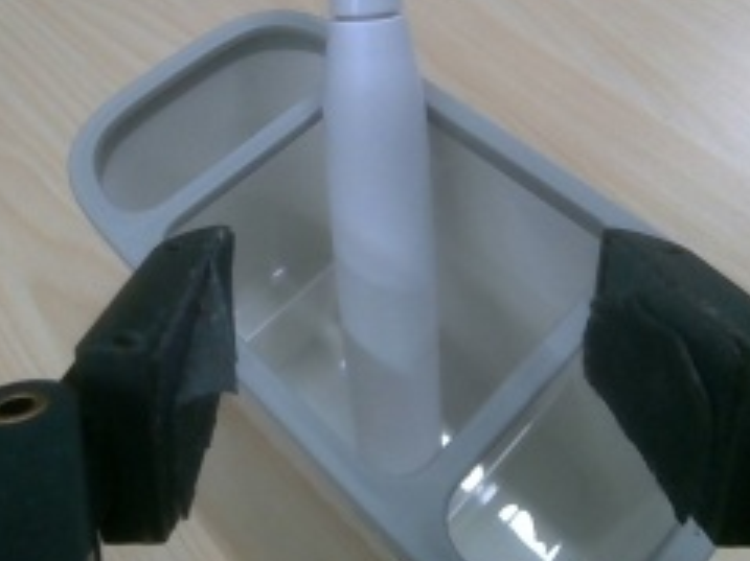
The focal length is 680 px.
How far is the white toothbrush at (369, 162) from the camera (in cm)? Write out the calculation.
True span ≈ 2.2 cm
Opposite edges: (328, 165), (429, 158)
Span in pixels = √((429 − 328)² + (165 − 158)²) = 101 px
Depth = focal length × true span ÷ span in pixels = 680 × 2.2 ÷ 101 = 14.8 cm
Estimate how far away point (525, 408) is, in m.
0.12
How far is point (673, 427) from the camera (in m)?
0.08
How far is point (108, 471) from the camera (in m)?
0.07
